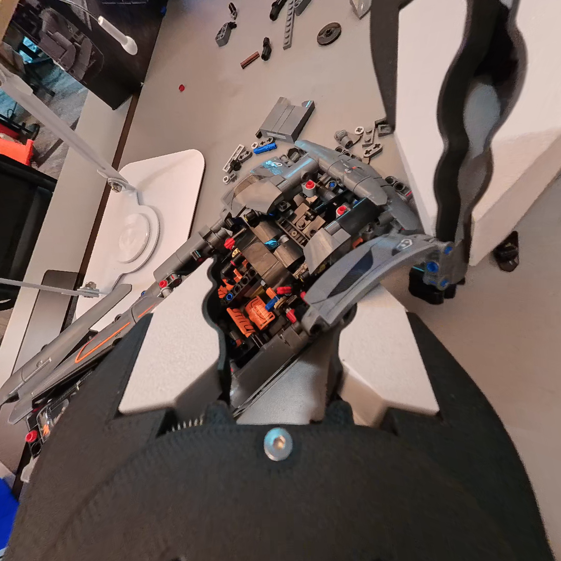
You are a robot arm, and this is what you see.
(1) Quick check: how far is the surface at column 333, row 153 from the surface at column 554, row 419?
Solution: 19.5 cm.
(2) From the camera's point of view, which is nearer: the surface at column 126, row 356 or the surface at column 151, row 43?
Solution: The surface at column 126, row 356.
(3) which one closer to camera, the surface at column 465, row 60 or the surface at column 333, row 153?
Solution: The surface at column 465, row 60.
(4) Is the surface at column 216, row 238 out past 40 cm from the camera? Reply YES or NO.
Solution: NO.
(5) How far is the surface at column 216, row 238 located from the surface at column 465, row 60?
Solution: 16.0 cm.
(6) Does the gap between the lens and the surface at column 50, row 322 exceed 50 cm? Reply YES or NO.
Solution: NO.
